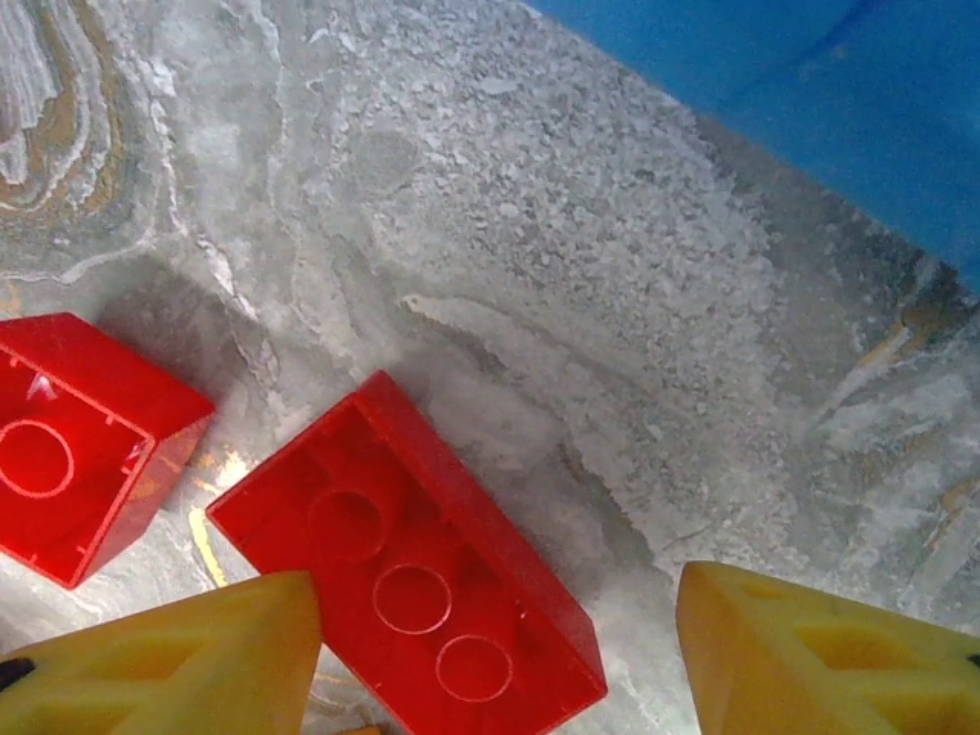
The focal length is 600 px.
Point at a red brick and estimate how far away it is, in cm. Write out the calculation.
Position in the image: (408, 590)
Opposite edges: (339, 657), (506, 518)
Apparent size = √((506 - 339)² + (657 - 518)²) = 217 px
Actual size ≈ 3.7 cm
Distance = focal length × actual size / apparent size = 600 × 3.7 / 217 = 10.2 cm
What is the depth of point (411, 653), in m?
0.103
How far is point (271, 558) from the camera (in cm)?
9.9
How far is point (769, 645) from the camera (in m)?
0.065
